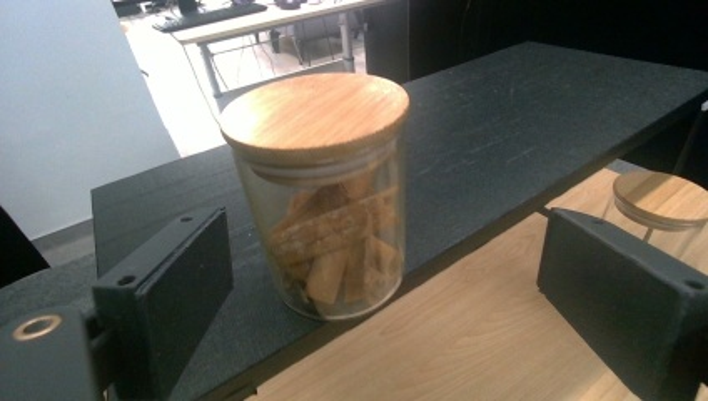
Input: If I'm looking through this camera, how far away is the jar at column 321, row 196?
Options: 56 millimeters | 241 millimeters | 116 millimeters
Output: 116 millimeters
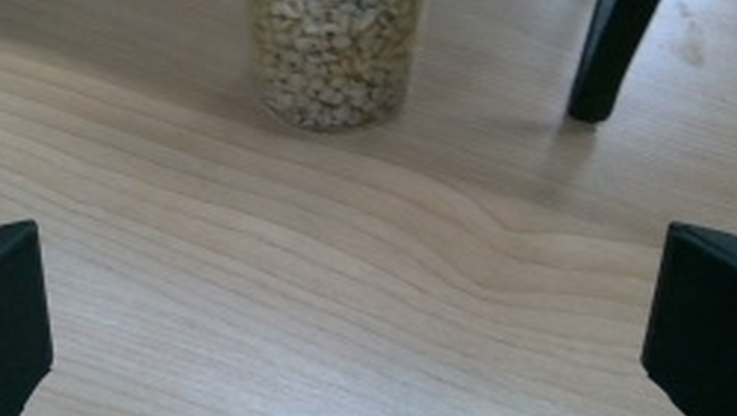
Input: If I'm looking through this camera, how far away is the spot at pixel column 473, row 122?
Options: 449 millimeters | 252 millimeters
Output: 252 millimeters
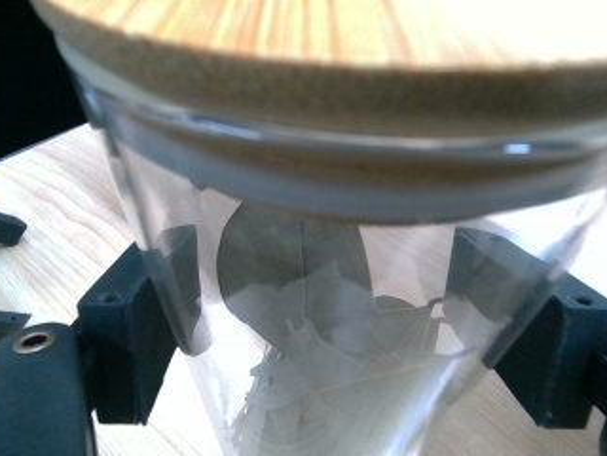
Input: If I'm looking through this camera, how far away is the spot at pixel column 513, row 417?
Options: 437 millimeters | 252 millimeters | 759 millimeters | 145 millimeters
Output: 252 millimeters
